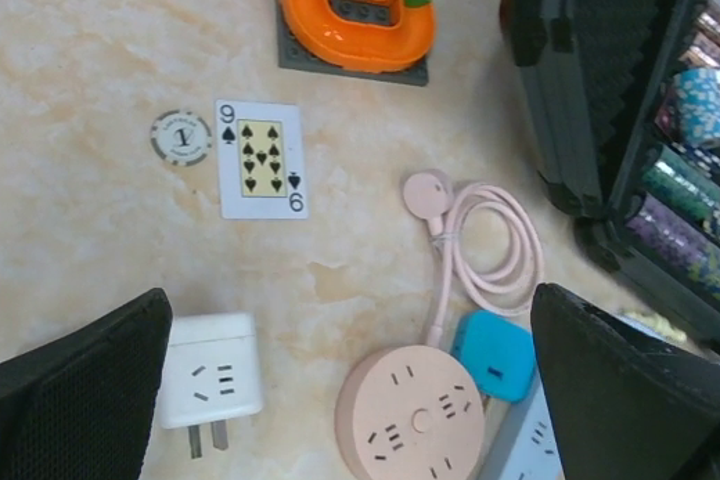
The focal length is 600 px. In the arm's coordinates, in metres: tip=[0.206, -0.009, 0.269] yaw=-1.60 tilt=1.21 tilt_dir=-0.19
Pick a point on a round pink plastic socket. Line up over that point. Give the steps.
Round pink plastic socket: pixel (409, 421)
Spot straight below the gripper: (203, 359)
Error right in the picture: about 0.142 m
Error up in the picture: about -0.031 m
Picture right, in the arm's axes = (cos(yaw), sin(yaw)) = (cos(-1.60), sin(-1.60)) = (-0.029, -1.000)
Picture up, in the arm's axes = (-sin(yaw), cos(yaw)) = (1.000, -0.029)
Move = error right * picture right + error up * picture up = 0.142 * (-0.029, -1.000) + (-0.031) * (1.000, -0.029) = (-0.035, -0.141) m
New position = tip + move = (0.206, -0.009) + (-0.035, -0.141) = (0.171, -0.150) m
Distance to move = sqrt((-0.035)^2 + (-0.141)^2) = 0.145 m
Lined up before moving (within 0.02 m)? 0.145 >= 0.02, so no
